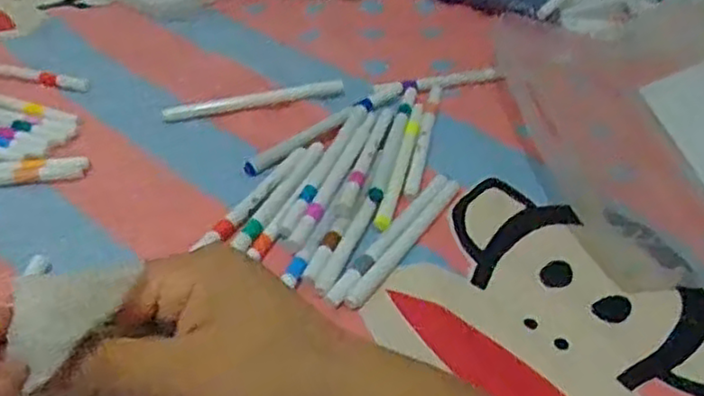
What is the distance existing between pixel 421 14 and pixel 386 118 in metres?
0.209

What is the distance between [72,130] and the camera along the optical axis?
0.491m

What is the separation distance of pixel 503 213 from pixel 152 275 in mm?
238

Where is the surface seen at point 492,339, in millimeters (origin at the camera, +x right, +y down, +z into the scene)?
(72, 73, 352)

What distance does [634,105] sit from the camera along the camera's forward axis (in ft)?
1.656

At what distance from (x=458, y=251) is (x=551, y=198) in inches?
2.95

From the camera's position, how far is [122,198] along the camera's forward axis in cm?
44.0

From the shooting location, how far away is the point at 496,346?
1.146ft

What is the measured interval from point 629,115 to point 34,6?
0.518 metres

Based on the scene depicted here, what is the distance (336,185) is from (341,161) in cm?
2.3

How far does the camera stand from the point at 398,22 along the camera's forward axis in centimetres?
65.4

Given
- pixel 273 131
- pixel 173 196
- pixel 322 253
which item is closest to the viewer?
pixel 322 253

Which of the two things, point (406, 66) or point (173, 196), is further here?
point (406, 66)

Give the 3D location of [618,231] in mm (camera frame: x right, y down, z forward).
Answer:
(154, 19, 394)

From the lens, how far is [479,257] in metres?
0.395

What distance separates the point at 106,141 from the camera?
48.5 cm

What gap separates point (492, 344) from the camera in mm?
350

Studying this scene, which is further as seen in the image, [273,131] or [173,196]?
[273,131]

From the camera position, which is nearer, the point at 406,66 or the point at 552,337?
the point at 552,337

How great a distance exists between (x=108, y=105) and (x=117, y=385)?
1.039 ft

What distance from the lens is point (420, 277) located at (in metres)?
0.383

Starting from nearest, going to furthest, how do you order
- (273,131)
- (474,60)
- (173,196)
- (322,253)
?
1. (322,253)
2. (173,196)
3. (273,131)
4. (474,60)

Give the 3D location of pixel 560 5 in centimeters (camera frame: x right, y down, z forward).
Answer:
(19.0, -17.5, 63.7)
